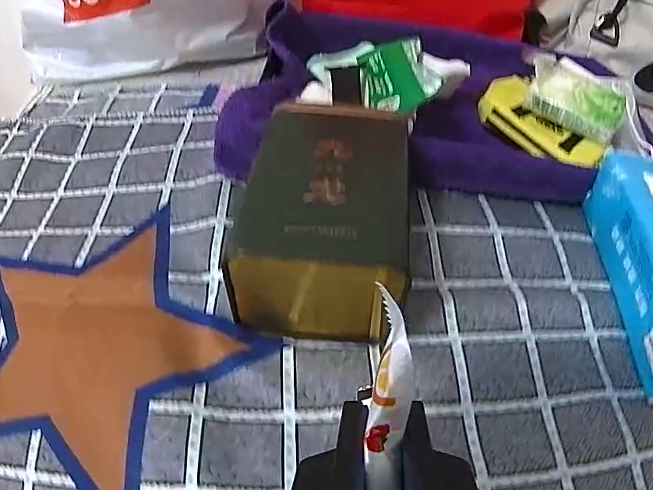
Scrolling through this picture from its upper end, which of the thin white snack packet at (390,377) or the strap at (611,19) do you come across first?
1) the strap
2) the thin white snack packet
1) the strap
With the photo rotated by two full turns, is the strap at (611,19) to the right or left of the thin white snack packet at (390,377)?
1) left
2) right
2) right
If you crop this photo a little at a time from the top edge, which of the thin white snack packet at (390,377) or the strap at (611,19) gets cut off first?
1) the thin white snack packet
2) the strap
2) the strap
